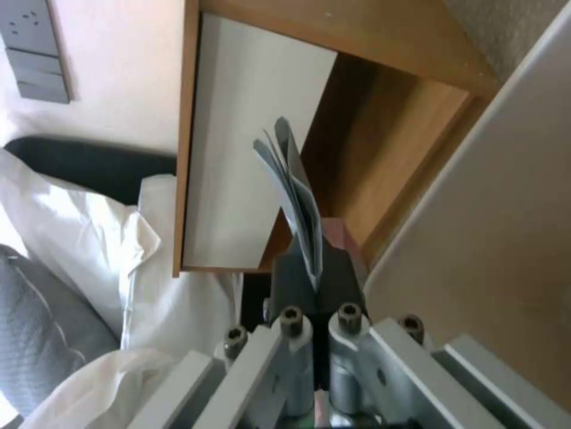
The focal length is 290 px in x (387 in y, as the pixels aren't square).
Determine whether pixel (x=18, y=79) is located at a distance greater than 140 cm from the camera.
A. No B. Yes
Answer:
A.
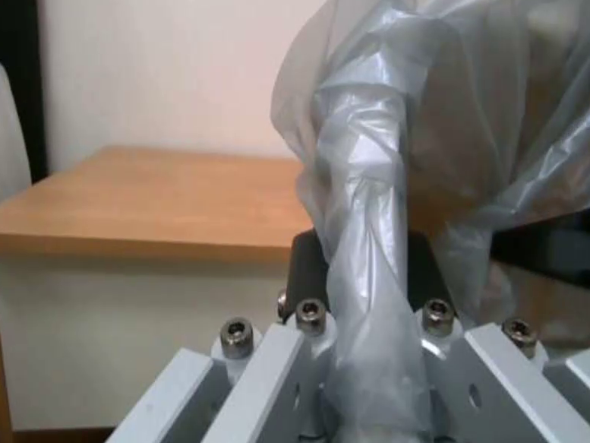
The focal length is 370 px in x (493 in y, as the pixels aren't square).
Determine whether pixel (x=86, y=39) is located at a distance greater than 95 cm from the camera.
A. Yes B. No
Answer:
B.
